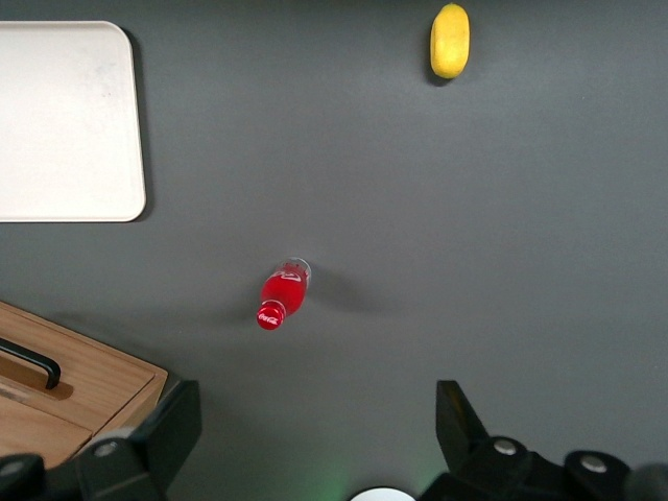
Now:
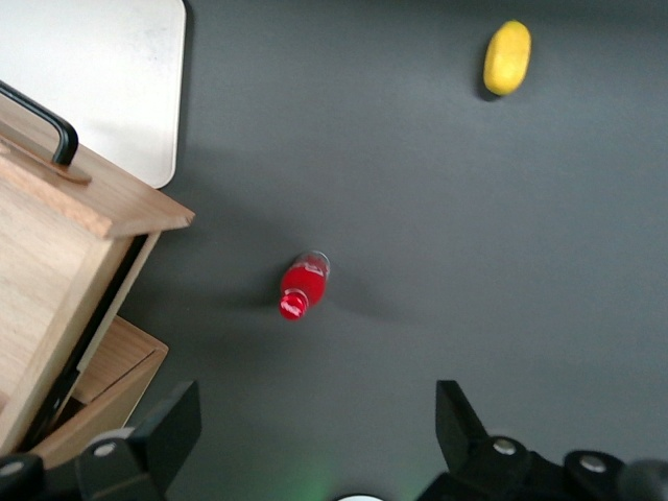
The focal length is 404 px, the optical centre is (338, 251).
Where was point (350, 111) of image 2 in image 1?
[305, 116]
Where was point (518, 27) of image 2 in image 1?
[455, 10]
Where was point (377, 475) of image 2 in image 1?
[389, 466]
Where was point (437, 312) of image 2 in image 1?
[423, 299]
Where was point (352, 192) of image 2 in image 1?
[320, 195]
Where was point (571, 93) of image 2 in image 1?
[520, 65]
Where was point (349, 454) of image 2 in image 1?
[358, 450]
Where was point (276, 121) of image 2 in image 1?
[235, 137]
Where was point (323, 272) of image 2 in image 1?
[301, 278]
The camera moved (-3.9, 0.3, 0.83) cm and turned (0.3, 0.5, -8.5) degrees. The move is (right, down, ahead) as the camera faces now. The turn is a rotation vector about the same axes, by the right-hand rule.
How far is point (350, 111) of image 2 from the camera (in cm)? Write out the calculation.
Same point in image 1: (305, 116)
Lens distortion: small
With the camera's turn undone = (305, 116) rotated by (-0.3, -0.5, 8.5) degrees = (322, 115)
Disparity in x = 322 - 350 = -28 px
Pixels from centre = 322 - 338 = -16 px
Depth = (focal length * move right - pixels from centre * move ahead) / disparity = (404 * (-3.9) - (-16) * 0.83) / (-28) = (-1575.6 - (-13.28)) / (-28) = -1562.32 / (-28) = 55.8 cm
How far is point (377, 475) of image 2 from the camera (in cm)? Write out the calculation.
Same point in image 1: (389, 466)
Lens distortion: small
With the camera's turn undone = (389, 466) rotated by (-0.3, -0.5, 8.5) degrees = (353, 473)
Disparity in x = 353 - 377 = -24 px
Pixels from centre = 353 - 338 = 15 px
Depth = (focal length * move right - pixels from centre * move ahead) / disparity = (404 * (-3.9) - 15 * 0.83) / (-24) = (-1575.6 - 12.45) / (-24) = -1588.05 / (-24) = 66.2 cm
